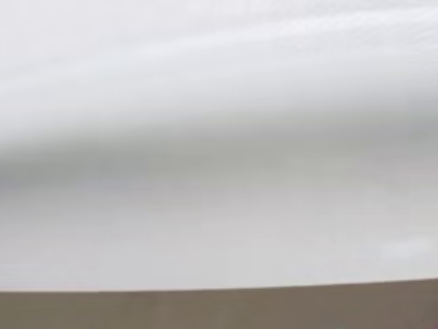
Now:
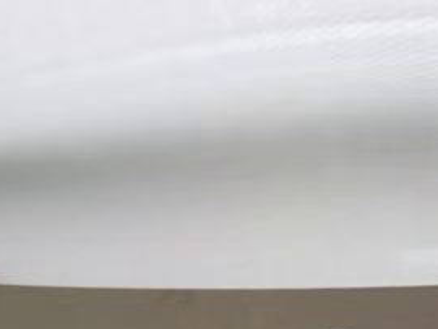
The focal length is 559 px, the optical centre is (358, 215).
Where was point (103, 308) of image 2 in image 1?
[71, 312]
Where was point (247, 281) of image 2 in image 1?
[214, 280]
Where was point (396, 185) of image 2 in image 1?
[358, 181]
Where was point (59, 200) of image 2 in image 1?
[25, 204]
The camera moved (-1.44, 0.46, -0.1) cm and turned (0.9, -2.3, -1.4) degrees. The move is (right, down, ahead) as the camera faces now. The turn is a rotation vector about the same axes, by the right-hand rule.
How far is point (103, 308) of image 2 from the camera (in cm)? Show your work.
Match in image 1: (71, 312)
Lens distortion: too large to triangulate
Estimated depth ≈ 54.0 cm
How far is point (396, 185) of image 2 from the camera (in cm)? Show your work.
Match in image 1: (358, 181)
Lens distortion: small
Without the rotation = (358, 181) rotated by (-0.9, 2.3, 1.4) degrees = (381, 190)
Parallax in x = 381 - 396 = -15 px
Pixels from centre = 381 - 358 = 23 px
Depth = (focal length · move right - pixels from centre · move ahead) / parallax = (559 · (-1.44) - 23 · (-0.1)) / (-15) = (-804.96 - (-2.3)) / (-15) = -802.66 / (-15) = 53.5 cm
